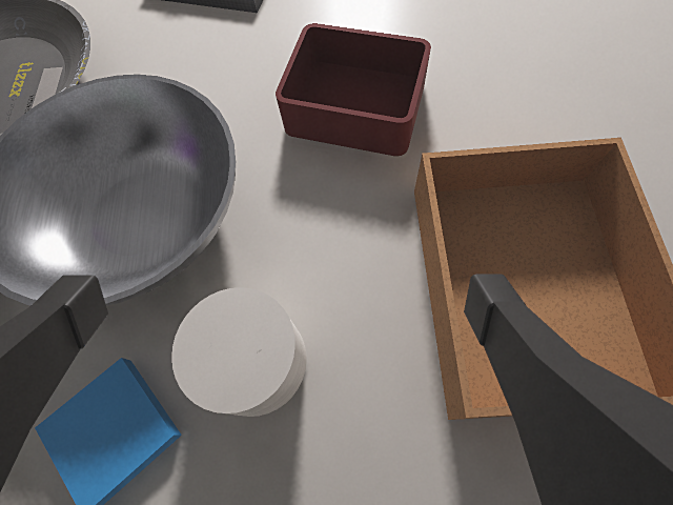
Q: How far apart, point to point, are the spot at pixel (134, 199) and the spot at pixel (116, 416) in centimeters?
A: 12.3
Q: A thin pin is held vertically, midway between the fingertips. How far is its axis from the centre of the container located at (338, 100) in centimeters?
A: 16.1
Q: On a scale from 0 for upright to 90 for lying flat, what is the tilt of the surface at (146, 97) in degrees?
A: 26
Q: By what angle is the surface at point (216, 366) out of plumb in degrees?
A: 90
